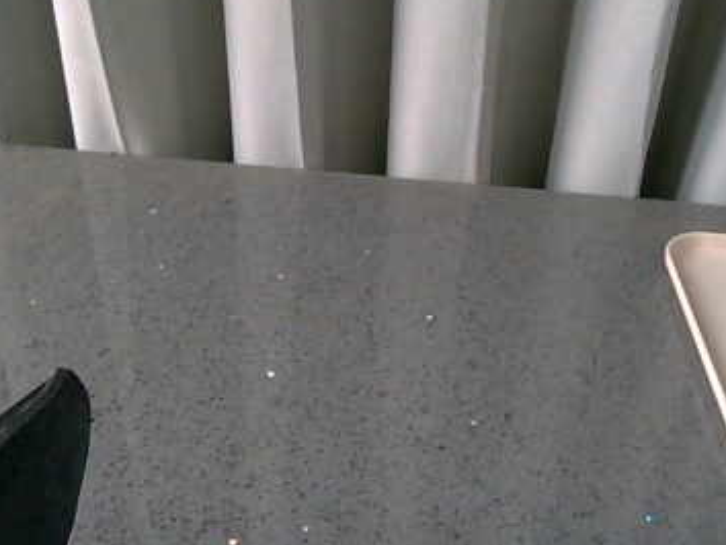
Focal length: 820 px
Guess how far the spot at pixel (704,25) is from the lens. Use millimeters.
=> 595 millimeters
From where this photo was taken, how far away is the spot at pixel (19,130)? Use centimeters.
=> 70.3 centimeters
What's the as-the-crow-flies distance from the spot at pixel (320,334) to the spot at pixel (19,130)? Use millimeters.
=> 381 millimeters
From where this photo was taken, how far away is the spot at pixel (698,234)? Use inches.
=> 23.4 inches
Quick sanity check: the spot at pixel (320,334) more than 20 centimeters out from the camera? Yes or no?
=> yes
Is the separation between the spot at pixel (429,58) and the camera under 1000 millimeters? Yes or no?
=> yes
